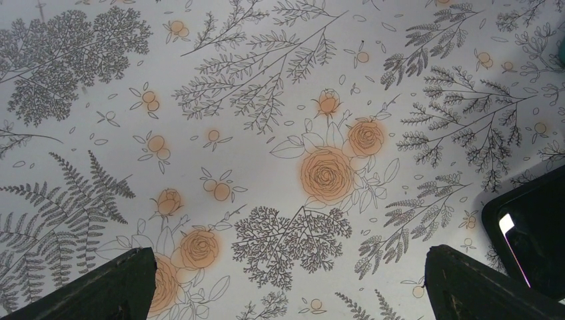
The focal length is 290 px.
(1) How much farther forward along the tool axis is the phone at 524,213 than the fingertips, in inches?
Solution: About 4 in.
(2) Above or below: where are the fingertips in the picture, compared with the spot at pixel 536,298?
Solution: The fingertips appear above the spot at pixel 536,298 in the picture.
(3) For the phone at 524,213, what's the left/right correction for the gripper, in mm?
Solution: Roughly 173 mm to the right for the phone at 524,213.
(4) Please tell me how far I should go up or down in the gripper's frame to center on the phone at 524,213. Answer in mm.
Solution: The gripper's vertical error to the phone at 524,213, expressed in its own frame, is 52 mm down.
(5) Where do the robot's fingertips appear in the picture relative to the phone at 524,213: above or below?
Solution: The robot's fingertips appear below the phone at 524,213 in the picture.
